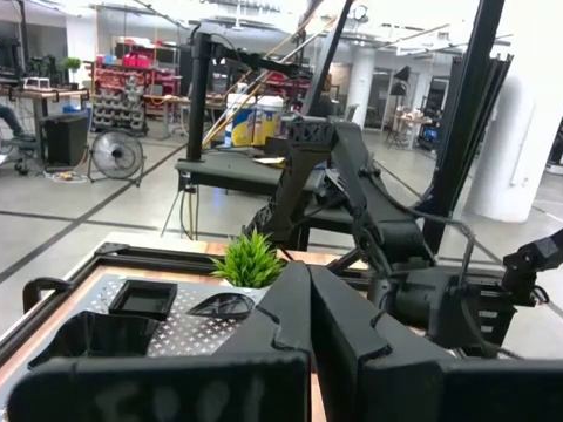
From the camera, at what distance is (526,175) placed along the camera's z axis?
11.393 feet

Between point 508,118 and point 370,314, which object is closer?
point 370,314

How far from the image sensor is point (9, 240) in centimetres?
226.1

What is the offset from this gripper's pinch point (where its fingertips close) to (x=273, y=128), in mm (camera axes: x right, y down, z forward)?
(-35, -302, 1189)

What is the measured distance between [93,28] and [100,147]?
1545mm

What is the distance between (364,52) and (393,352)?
448.6 centimetres

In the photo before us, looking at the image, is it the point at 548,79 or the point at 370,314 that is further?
the point at 548,79

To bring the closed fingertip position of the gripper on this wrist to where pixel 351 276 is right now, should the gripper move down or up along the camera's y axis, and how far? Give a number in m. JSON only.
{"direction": "down", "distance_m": 0.100}

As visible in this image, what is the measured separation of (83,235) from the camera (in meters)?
2.421

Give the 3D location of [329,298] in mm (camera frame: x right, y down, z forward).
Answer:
(10, 19, 83)

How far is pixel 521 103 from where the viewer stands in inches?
131.11

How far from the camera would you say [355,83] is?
422.3 cm

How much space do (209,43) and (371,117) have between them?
3.482 meters

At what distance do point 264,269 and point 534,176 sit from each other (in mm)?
3693

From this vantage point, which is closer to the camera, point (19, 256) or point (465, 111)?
point (465, 111)

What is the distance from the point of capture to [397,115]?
4.171 meters

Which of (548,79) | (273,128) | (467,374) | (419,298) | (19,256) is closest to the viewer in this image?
(467,374)

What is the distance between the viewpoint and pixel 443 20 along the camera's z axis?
4.102 meters

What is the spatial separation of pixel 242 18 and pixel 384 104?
5.867ft

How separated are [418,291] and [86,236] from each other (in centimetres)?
244.2

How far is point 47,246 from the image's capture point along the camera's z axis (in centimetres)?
225.6

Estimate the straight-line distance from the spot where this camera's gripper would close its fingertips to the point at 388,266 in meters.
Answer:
0.344

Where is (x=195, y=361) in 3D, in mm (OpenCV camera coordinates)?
(-8, 15, 37)

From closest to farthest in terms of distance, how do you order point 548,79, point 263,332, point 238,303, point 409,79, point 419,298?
point 263,332 → point 419,298 → point 238,303 → point 548,79 → point 409,79

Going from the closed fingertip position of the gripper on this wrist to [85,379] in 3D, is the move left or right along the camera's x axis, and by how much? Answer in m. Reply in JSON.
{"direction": "left", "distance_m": 0.028}

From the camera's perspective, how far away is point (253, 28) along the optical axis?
13.157 ft

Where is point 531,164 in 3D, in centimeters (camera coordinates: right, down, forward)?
(226.3, -41.8, 342.9)
